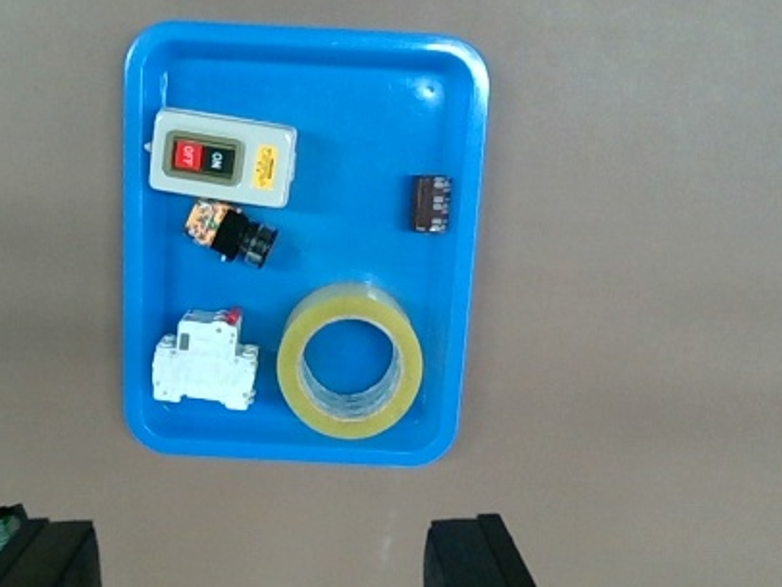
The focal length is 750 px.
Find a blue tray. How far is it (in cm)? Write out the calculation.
Pixel: (388, 108)
Opposite edges: (286, 458), (309, 30)
Apparent span = √((309 - 286)² + (458 - 30)²) = 429 px
True span ≈ 32.9 cm
Depth = focal length × true span / apparent span = 750 × 32.9 / 429 = 57.5 cm
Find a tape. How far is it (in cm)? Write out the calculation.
Pixel: (353, 416)
Opposite edges: (350, 283), (350, 437)
Apparent span = 437 - 283 = 154 px
True span ≈ 11.8 cm
Depth = focal length × true span / apparent span = 750 × 11.8 / 154 = 57.5 cm
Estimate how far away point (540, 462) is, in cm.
62.5
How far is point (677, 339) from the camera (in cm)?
60.0
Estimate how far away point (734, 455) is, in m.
0.621
